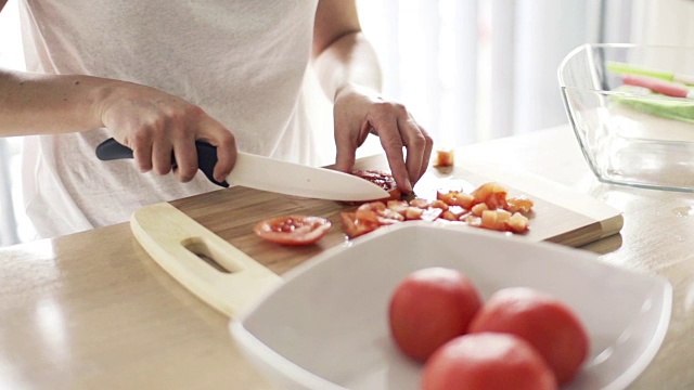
Which item takes up more length in the real world, the red tomato seen at 537,327 or the knife? Answer in JSON. Answer: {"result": "knife"}
Can u tell how long the wooden cutting board seen at 269,260 is
In centimeters, please. Answer in JSON. Answer: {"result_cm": 40.7}
In the real world, how long is the tomato slice on board seen at 293,230? In centimeters, please. Answer in JSON. Answer: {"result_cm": 6.5}
Say the depth of the red tomato seen at 537,327. In centimeters, please. Answer in JSON. Answer: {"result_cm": 84.5}
